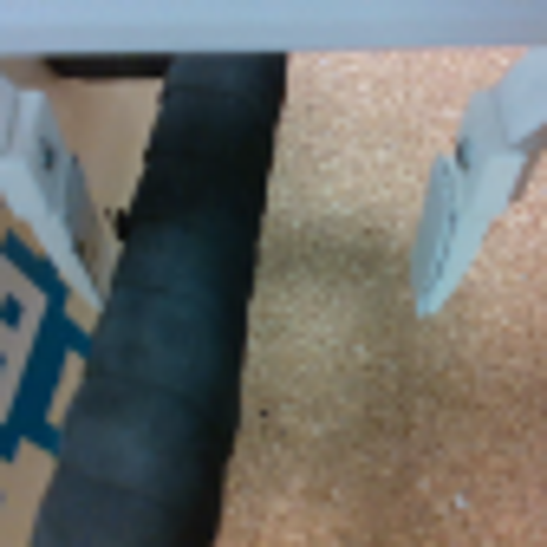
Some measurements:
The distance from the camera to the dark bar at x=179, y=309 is 0.128 m.
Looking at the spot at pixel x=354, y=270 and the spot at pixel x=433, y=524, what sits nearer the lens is the spot at pixel x=433, y=524.
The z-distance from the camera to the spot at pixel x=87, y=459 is 0.116 m.
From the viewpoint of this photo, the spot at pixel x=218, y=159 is 0.144 m away.
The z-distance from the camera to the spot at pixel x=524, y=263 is 0.281 m.
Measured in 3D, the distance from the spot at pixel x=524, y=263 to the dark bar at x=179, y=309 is 0.194 m.
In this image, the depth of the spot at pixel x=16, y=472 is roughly 0.198 m.
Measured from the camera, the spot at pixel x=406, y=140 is 0.319 m away.
